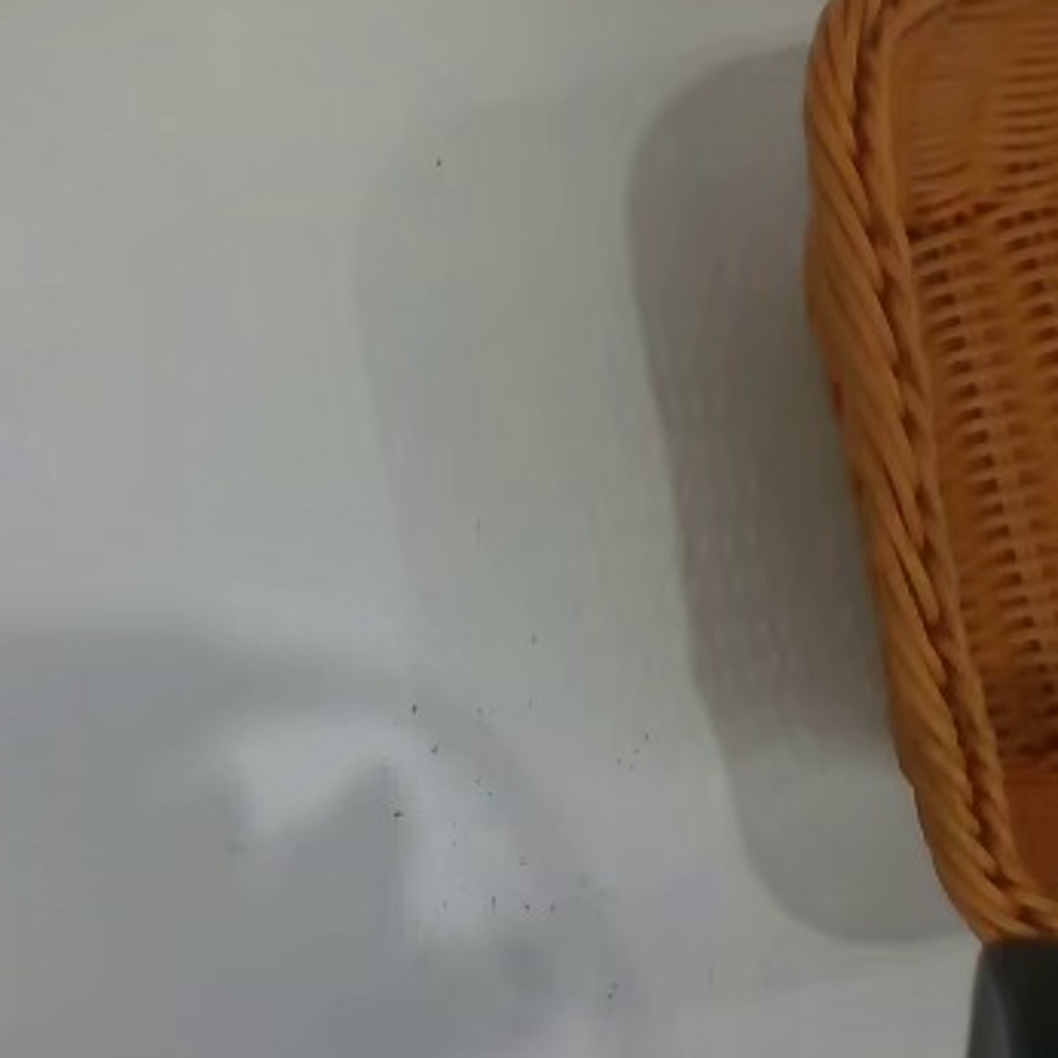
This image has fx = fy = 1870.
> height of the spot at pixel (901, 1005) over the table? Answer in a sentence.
It's 0.000 metres up.
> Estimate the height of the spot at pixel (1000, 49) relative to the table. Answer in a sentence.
It's 0.061 metres up.
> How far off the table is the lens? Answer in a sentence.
The camera is at 0.401 metres.
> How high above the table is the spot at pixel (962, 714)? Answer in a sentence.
It's 0.090 metres up.
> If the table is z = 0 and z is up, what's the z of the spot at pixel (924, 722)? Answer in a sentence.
It's 0.086 metres up.
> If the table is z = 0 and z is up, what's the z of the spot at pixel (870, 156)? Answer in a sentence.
It's 0.086 metres up.
